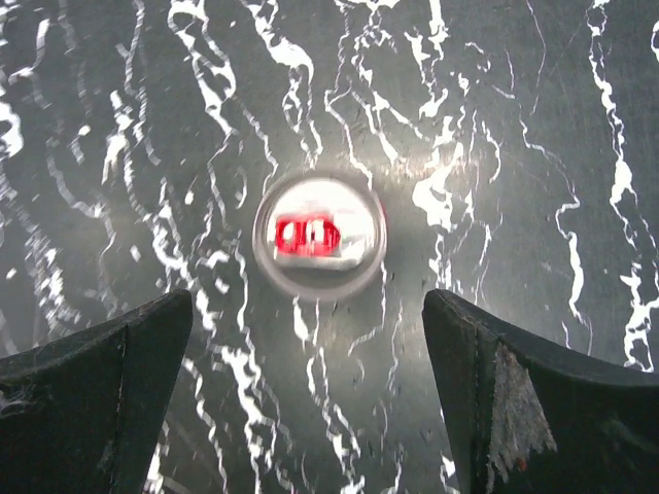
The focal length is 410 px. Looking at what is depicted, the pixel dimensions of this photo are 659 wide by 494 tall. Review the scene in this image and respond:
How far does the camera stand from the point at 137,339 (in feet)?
0.34

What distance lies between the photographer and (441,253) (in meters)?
0.28

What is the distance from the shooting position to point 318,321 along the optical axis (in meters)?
0.30

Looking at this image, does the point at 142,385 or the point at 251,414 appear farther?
the point at 251,414

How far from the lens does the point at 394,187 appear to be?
281mm

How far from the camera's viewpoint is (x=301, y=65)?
0.901ft

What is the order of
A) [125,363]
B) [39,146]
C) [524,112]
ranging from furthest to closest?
[39,146] → [524,112] → [125,363]

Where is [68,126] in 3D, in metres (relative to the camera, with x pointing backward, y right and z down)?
(-0.291, -0.190, -0.091)

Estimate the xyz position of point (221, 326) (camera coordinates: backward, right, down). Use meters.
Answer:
(-0.303, -0.081, 0.057)

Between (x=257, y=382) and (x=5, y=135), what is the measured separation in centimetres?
26.1

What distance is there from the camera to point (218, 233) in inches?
11.57

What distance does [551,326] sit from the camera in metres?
0.29

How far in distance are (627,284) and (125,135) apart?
0.37 meters

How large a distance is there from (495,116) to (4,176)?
0.36 metres

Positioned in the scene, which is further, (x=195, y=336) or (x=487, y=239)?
(x=195, y=336)

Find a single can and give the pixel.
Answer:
(319, 235)

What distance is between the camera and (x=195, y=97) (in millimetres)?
282

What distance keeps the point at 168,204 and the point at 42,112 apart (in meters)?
0.11
